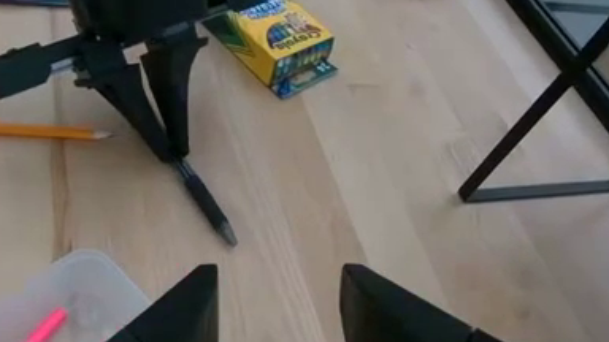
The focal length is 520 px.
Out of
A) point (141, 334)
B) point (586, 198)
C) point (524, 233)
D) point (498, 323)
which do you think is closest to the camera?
point (141, 334)

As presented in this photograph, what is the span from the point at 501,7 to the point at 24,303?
57.1 cm

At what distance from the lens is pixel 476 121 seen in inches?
18.70

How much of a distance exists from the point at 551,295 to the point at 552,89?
0.474ft

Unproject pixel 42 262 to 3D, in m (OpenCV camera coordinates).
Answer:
(-0.149, 0.052, 0.272)

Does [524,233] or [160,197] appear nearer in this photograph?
[160,197]

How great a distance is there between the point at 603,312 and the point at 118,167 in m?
0.350

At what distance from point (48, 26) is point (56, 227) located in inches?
7.22

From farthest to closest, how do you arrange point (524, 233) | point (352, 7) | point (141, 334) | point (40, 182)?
point (352, 7), point (524, 233), point (40, 182), point (141, 334)

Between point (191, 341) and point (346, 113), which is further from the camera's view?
point (346, 113)

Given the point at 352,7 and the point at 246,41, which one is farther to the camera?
the point at 352,7

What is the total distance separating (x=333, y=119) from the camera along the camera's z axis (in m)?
0.419

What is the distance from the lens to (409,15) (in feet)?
1.795

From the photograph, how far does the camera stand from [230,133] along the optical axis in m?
0.375

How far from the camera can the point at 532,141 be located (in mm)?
481

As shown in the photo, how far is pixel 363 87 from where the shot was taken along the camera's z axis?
1.492 ft

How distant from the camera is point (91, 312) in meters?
0.263

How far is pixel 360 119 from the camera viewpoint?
0.429 m

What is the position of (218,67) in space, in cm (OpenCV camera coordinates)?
(-7.1, -8.4, 41.4)

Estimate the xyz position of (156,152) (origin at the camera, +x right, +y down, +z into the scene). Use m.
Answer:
(-0.099, -0.012, 0.332)

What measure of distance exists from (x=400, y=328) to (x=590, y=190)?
0.444 metres

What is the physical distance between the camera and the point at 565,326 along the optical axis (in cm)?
36.7

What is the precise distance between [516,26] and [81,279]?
1.715 feet
